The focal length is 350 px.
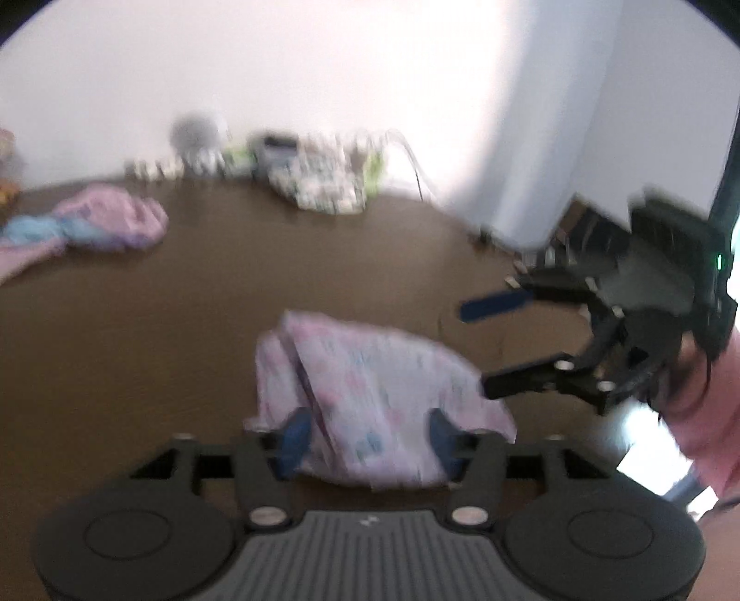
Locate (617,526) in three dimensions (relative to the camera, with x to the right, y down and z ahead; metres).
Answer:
(0.047, 0.037, 0.045)

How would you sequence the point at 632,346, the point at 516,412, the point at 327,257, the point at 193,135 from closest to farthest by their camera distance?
the point at 632,346 → the point at 516,412 → the point at 327,257 → the point at 193,135

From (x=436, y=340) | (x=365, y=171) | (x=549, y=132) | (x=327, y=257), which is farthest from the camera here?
(x=549, y=132)

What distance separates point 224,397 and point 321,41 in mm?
751

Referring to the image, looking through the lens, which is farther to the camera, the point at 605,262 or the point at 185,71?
the point at 185,71

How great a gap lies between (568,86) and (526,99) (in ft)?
0.872

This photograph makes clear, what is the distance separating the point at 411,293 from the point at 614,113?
1337 millimetres

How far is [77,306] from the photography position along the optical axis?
0.751ft

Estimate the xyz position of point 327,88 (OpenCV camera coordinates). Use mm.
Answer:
(-96, -551, 627)

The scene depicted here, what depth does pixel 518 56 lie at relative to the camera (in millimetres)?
722

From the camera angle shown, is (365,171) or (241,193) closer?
(241,193)

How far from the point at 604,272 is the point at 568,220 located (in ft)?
3.010

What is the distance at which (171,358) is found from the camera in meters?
0.225

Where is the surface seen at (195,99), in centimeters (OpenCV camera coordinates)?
(-35.7, -47.8, 51.3)

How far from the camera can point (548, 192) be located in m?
1.178

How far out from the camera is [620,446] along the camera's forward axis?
0.279 m

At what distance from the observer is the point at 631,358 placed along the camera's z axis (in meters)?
0.152

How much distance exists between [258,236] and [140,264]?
0.163 m

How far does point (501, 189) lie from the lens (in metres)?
1.056

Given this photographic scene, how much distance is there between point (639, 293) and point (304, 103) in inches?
29.10

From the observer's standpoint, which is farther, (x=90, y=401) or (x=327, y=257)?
(x=327, y=257)

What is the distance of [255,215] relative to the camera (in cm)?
47.4

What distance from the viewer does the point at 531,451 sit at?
0.086 meters
